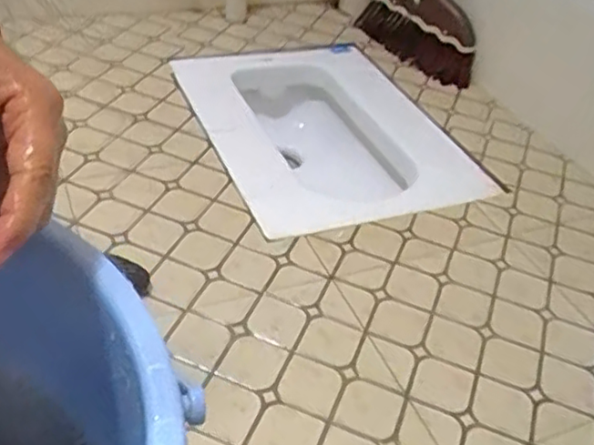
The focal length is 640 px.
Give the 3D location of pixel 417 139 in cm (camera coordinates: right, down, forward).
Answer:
(21.5, -14.8, 115.1)

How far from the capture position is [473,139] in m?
1.172

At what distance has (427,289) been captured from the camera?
0.889 m

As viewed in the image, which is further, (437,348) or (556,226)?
(556,226)

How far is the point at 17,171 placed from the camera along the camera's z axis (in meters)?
0.281

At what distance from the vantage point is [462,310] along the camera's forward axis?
869 millimetres

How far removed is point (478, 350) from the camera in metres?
0.814

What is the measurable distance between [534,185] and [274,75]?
62.1cm

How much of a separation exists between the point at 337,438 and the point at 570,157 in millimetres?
759

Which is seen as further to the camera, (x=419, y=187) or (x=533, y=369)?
(x=419, y=187)

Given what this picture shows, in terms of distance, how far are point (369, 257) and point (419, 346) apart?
0.159m

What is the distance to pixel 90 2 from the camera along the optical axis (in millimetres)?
1372

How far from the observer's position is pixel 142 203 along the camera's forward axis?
37.25 inches

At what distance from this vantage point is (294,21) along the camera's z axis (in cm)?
142.1

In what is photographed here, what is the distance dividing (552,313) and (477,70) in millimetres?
614

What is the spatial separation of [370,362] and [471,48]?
29.45 inches

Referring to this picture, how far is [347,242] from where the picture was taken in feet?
3.026

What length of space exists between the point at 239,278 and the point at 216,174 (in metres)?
0.229

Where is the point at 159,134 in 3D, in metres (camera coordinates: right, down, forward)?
(-0.230, -0.148, 1.081)

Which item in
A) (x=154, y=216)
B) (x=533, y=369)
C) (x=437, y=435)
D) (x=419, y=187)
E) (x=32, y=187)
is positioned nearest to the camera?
(x=32, y=187)

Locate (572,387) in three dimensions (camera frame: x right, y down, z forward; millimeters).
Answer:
(333, 199, 779)

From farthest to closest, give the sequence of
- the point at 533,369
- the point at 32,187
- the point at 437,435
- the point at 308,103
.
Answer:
the point at 308,103 > the point at 533,369 > the point at 437,435 > the point at 32,187

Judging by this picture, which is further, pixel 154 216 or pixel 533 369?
pixel 154 216
